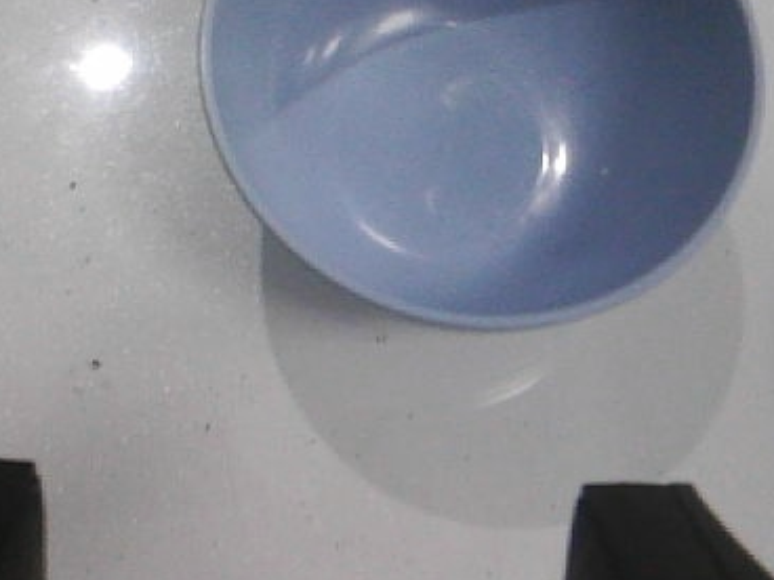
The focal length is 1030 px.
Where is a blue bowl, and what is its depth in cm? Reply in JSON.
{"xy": [478, 57], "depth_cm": 30.2}
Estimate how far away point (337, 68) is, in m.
0.30
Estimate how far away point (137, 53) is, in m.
0.30
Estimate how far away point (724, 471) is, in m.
0.28
